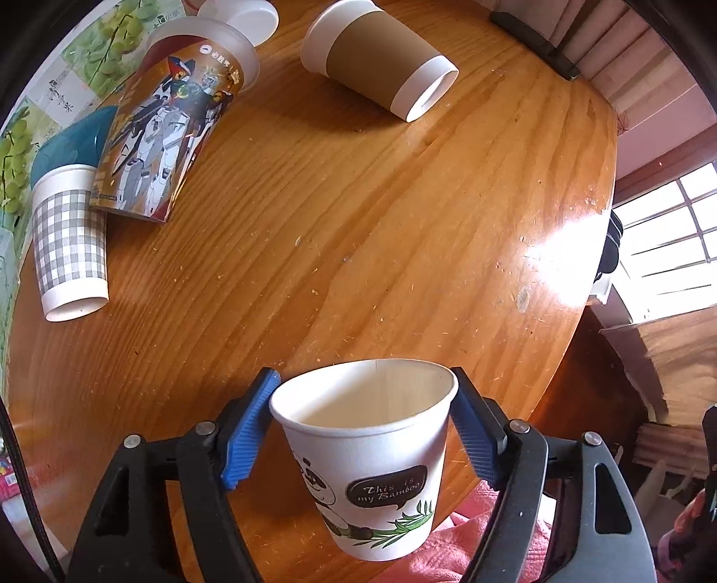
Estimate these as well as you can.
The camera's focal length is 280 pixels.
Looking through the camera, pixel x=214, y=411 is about 13.3 centimetres away.
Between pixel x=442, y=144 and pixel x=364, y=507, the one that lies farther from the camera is pixel x=442, y=144.
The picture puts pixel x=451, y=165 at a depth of 15.9 centimetres.
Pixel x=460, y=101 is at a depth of 16.7 centimetres.
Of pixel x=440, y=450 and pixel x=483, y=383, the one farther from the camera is pixel x=483, y=383.
